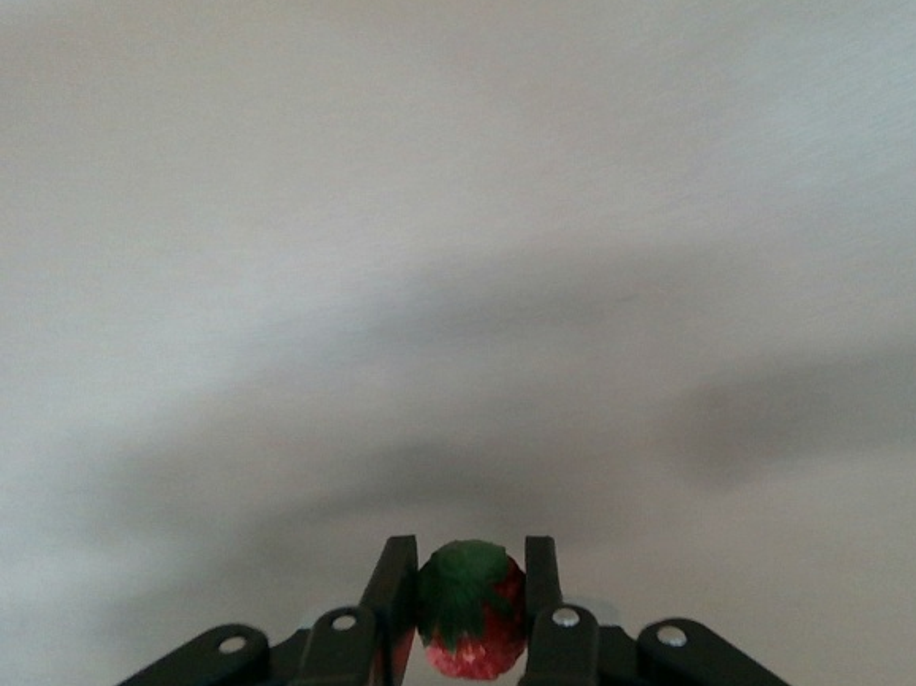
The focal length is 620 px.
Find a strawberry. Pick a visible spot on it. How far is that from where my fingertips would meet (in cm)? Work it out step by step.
Where the fingertips would meet: pixel (470, 569), depth ~ 16.4 cm
Strawberry: pixel (473, 612), depth ~ 14.6 cm
Forward = object depth - fingertip depth = 14.6 - 16.4 = -1.8 cm
Right of the fingertips ~ 0.2 cm
Down from the fingertips ~ 0.4 cm
Total distance = sqrt(forward**2 + right**2 + down**2) = sqrt((-1.8)**2 + 0.2**2 + 0.4**2) = 1.9 cm
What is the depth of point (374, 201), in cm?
25.8
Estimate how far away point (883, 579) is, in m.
0.231
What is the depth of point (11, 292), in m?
0.308
